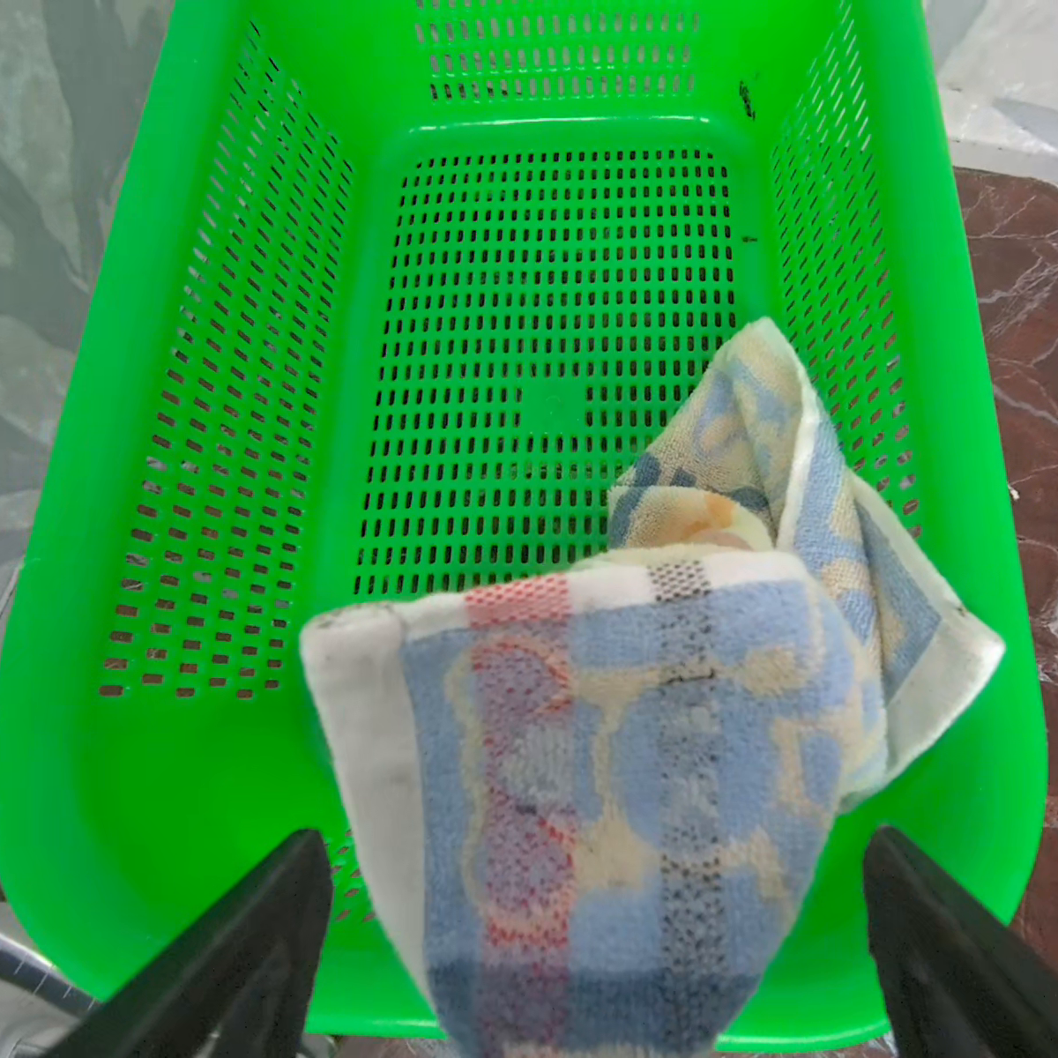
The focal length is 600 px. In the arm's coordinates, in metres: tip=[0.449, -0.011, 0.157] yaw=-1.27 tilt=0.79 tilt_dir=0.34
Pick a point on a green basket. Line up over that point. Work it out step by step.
Green basket: at (54, 641)
Spot straight below the gripper: (606, 793)
Gap right in the picture ≈ -0.147 m
Gap up in the picture ≈ 0.042 m
Picture right, in the arm's axes = (cos(yaw), sin(yaw)) = (cos(-1.27), sin(-1.27)) = (0.296, -0.955)
Picture up, in the arm's axes = (-sin(yaw), cos(yaw)) = (0.955, 0.296)
Move = gap right × picture right + gap up × picture up = -0.147 × (0.296, -0.955) + 0.042 × (0.955, 0.296) = (-0.003, 0.153) m
Goal = tip + move = (0.449, -0.011) + (-0.003, 0.153) = (0.446, 0.142) m
Distance to move = √((-0.003)² + 0.153²) = 0.153 m
Already lined up (within 0.02 m)? 0.153 ≥ 0.02, so no
